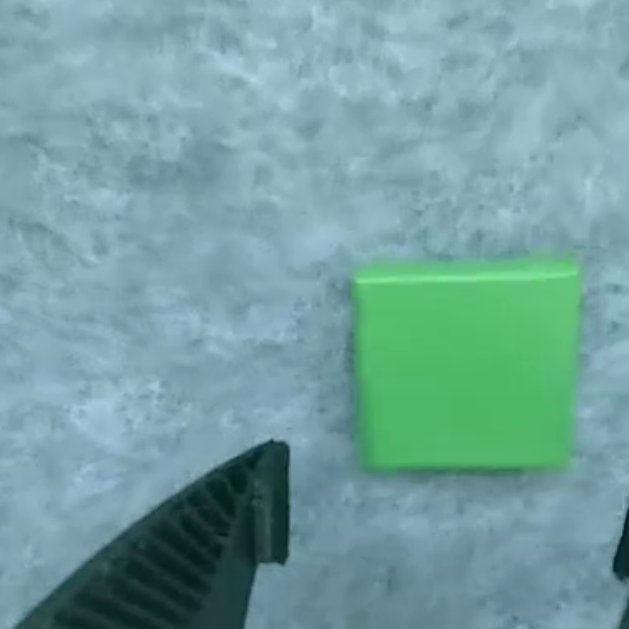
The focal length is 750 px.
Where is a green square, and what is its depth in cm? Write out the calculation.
Pixel: (462, 344)
Endpoints: (355, 367), (574, 362)
Size in the image = √((574 - 355)² + (367 - 362)²) = 219 px
Real size ≈ 3.5 cm
Depth = focal length · real size / size in the image = 750 · 3.5 / 219 = 12.0 cm
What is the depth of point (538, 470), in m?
0.13
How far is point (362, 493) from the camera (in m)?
0.14
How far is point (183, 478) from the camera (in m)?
0.14
